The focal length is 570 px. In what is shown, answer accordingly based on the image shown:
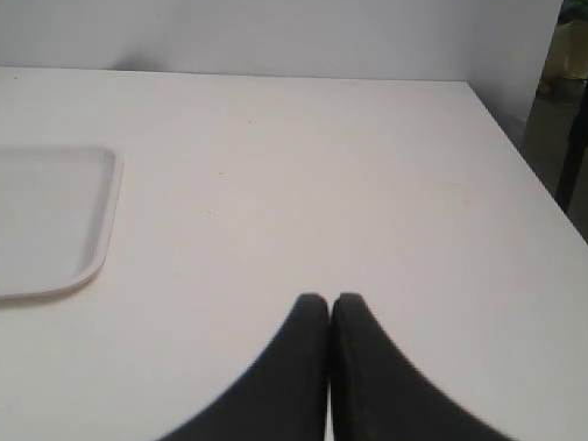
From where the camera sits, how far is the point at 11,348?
0.351 metres

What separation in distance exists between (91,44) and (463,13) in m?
0.461

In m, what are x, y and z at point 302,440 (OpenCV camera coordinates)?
(0.001, 0.024, 0.064)

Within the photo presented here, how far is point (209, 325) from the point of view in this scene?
14.69 inches

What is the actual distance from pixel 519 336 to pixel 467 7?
0.471 metres

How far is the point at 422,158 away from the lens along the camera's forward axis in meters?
0.579

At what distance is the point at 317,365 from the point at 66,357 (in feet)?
0.980

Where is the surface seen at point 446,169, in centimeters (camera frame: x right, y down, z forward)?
(15.2, -5.1, 56.3)

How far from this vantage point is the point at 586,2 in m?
3.081

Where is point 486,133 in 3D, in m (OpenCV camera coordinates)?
(0.217, -0.099, 0.639)

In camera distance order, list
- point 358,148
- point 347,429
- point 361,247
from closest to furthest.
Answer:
point 347,429, point 361,247, point 358,148

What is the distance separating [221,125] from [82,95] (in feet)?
0.563

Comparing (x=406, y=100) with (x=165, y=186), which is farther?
(x=406, y=100)

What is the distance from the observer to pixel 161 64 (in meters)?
0.734

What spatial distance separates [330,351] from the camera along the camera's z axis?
0.331 ft

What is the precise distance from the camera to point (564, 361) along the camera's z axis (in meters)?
0.363

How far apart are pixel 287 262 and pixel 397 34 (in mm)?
415

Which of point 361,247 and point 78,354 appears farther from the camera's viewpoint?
point 361,247

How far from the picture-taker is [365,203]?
503 millimetres

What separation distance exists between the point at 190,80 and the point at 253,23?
10.5 cm

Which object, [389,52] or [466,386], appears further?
[389,52]

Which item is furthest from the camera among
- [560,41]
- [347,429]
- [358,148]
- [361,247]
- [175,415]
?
[560,41]

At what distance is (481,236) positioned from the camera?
0.471 m
